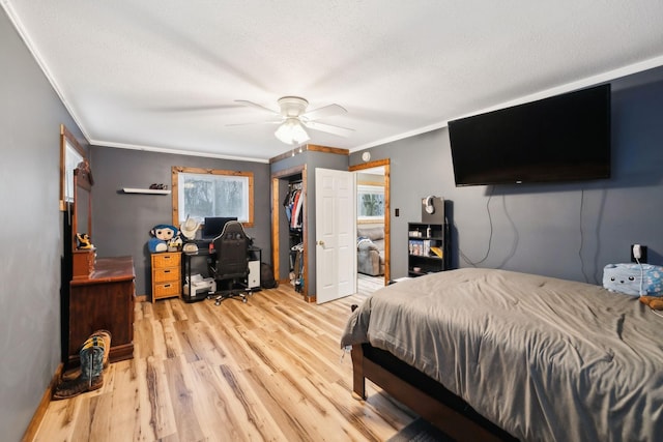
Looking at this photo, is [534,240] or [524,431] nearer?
[524,431]

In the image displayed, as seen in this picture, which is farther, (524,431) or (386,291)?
(386,291)

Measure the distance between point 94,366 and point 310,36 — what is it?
290cm

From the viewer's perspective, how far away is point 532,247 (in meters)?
2.70

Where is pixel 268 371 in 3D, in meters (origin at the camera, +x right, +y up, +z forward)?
(-0.54, -1.30, 2.46)

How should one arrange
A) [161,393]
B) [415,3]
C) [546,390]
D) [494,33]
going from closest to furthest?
[546,390], [415,3], [494,33], [161,393]

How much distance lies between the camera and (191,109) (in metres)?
2.84

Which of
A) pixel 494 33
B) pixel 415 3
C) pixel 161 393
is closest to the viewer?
pixel 415 3

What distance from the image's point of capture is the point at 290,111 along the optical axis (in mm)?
2598

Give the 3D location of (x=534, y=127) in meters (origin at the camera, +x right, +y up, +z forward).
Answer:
(1.72, 0.79, 2.41)

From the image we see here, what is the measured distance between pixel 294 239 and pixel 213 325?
2.54 meters

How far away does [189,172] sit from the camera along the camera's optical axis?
4.80m

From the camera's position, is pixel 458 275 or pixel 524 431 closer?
pixel 524 431

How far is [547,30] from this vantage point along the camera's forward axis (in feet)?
5.52

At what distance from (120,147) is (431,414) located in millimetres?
5130

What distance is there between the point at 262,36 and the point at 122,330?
9.19 feet

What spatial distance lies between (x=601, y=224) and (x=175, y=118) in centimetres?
415

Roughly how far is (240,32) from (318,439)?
2.46 m

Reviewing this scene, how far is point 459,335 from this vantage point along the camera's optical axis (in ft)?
4.88

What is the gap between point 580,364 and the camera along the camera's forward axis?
1.13 metres

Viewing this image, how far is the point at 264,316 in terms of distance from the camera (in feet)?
12.2

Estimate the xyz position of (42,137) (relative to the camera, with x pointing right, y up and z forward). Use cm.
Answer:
(-207, 60, 203)

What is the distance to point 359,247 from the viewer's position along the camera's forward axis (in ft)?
19.5
